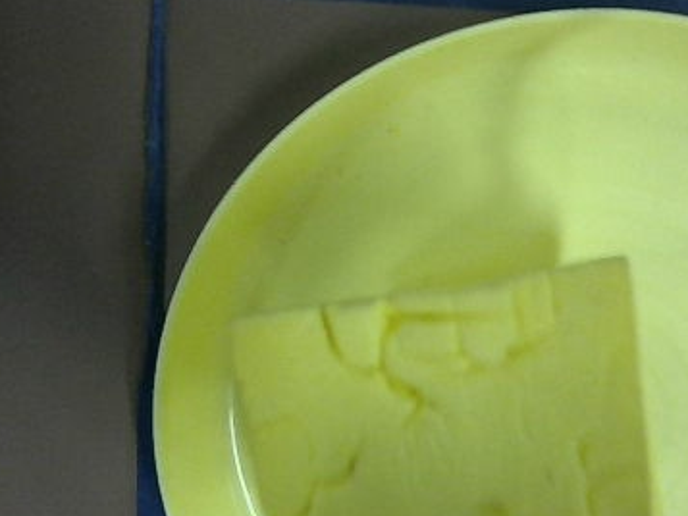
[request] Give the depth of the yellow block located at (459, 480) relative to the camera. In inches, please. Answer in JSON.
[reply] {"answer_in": 6.4}
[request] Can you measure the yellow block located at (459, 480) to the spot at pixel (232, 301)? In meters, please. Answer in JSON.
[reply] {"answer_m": 0.086}
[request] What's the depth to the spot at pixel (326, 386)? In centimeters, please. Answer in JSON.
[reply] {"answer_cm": 16.4}
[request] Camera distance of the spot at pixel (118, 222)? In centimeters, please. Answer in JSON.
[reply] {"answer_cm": 23.2}
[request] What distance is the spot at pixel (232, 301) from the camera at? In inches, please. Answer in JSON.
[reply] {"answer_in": 8.9}
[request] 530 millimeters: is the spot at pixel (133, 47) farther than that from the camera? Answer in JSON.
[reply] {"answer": false}
